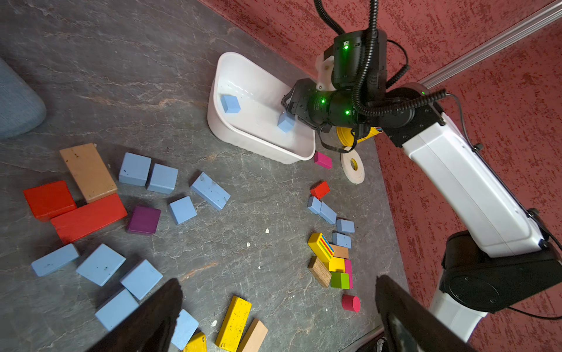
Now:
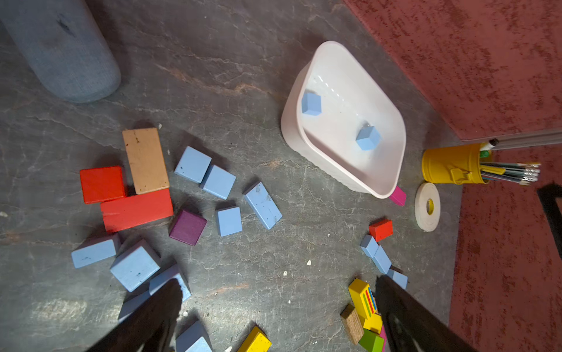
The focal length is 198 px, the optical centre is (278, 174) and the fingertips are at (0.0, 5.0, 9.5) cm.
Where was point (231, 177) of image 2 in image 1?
[174, 169]
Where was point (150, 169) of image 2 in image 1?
[95, 177]
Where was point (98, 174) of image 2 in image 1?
[43, 190]
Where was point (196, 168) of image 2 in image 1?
[139, 168]
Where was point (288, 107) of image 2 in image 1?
[210, 109]
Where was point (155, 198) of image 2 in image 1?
[106, 204]
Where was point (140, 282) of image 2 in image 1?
[110, 275]
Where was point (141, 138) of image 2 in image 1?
[79, 153]
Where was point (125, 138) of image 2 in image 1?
[63, 156]
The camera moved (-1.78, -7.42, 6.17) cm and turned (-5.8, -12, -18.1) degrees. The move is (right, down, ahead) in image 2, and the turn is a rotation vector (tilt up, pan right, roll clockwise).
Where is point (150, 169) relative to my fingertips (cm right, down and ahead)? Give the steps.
Match in image 1: (95, 177)
Lens distortion: small
Without the rotation = (95, 177) rotated by (5.8, 12, 18.1) degrees = (167, 114)
Disparity in y = 114 - 169 = -55 px
Pixels from centre = 114 - 174 = -60 px
Depth = (focal length * move down - pixels from centre * move ahead) / disparity = (198 * (-7.42) - (-60) * 6.17) / (-55) = (-1469.16 - (-370.2)) / (-55) = -1098.96 / (-55) = 20.0 cm
Right of the camera = (x - centre x) * depth / focal length = (150 - 278) * 20.0 / 198 = -12.9 cm
Down from the camera = (y - centre y) * depth / focal length = (169 - 174) * 20.0 / 198 = -0.5 cm
From the fingertips = (right, down, depth) - fingertips = (-12.9, -0.5, 20.0) - (0.0, 5.0, 9.5) = (-12.9, -5.5, 10.5) cm
Between the fingers? no
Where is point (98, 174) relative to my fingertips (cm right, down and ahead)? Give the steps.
Match in image 1: (43, 190)
Lens distortion: small
Without the rotation = (43, 190) rotated by (5.8, 12, 18.1) degrees = (129, 114)
Disparity in y = 114 - 174 = -60 px
Pixels from centre = 114 - 174 = -60 px
Depth = (focal length * move down - pixels from centre * move ahead) / disparity = (198 * (-7.42) - (-60) * 6.17) / (-60) = (-1469.16 - (-370.2)) / (-60) = -1098.96 / (-60) = 18.3 cm
Right of the camera = (x - centre x) * depth / focal length = (98 - 278) * 18.3 / 198 = -16.6 cm
Down from the camera = (y - centre y) * depth / focal length = (174 - 174) * 18.3 / 198 = 0.0 cm
From the fingertips = (right, down, depth) - fingertips = (-16.6, 0.0, 18.3) - (0.0, 5.0, 9.5) = (-16.6, -5.0, 8.8) cm
Between the fingers? no
